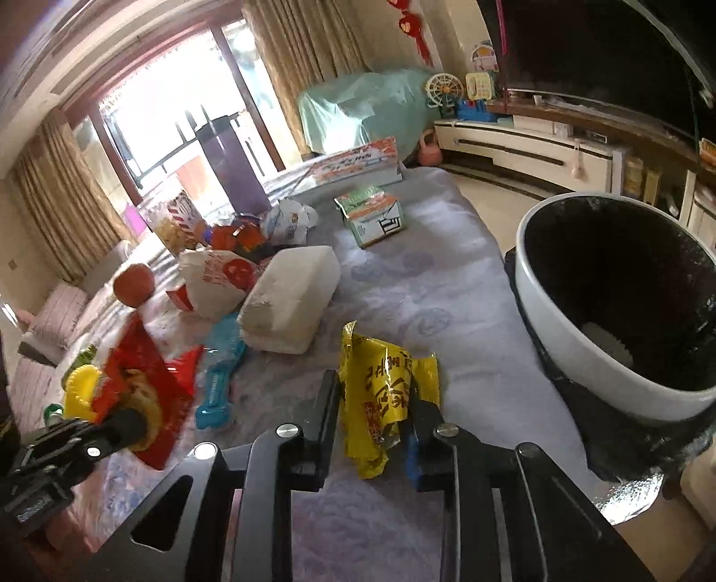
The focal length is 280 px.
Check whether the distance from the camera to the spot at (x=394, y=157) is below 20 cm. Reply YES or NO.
NO
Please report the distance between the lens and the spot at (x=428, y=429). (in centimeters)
Approx. 8.1 cm
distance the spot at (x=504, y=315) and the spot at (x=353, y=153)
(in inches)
Approx. 14.4 in
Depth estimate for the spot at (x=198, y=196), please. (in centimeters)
Approx. 252.8 cm
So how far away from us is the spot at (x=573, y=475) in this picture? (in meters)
Approx. 0.070 m
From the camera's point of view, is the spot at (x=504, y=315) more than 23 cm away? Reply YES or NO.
NO
